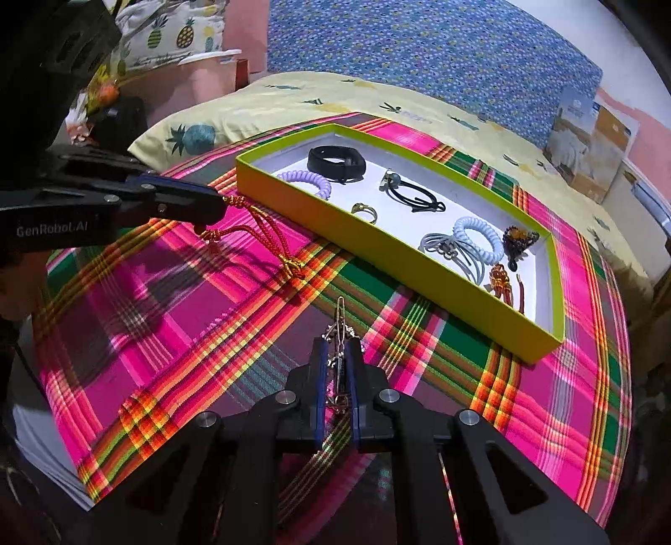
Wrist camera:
In camera coordinates, the surface at (168, 317) has a depth of 12.9 cm.
From the camera's viewpoint, the closer of the surface at (176, 367) and the surface at (218, 133) is the surface at (176, 367).
Looking at the surface at (261, 110) and the surface at (280, 159), the camera sits closer to the surface at (280, 159).
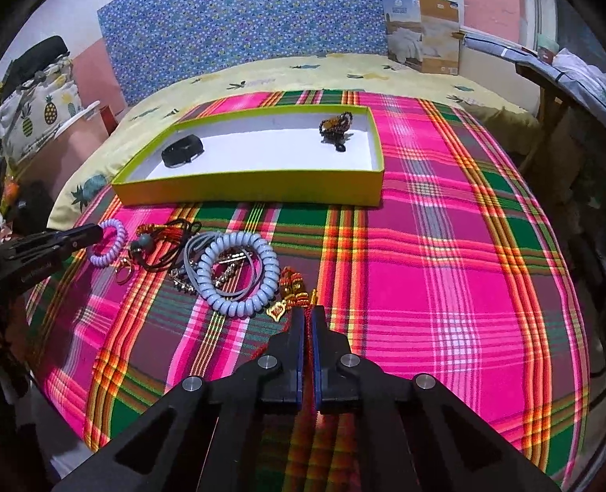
In camera coordinates, the surface at (150, 334) has a depth of 12.9 cm.
From the camera's viewpoint, the closer of the surface at (211, 256) and the surface at (331, 107) is the surface at (211, 256).
Looking at the surface at (439, 437) and the surface at (248, 69), the camera sits closer to the surface at (439, 437).
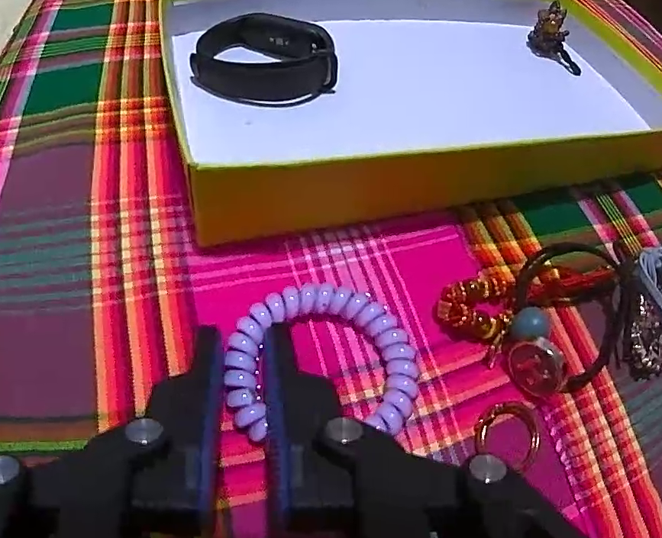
In camera coordinates, the surface at (153, 424) has a depth of 7.8 cm.
From the camera's viewpoint, the closer of the surface at (149, 139) and the surface at (33, 315) is the surface at (33, 315).
Looking at the surface at (343, 384) and the surface at (150, 117), the camera sits closer to the surface at (343, 384).
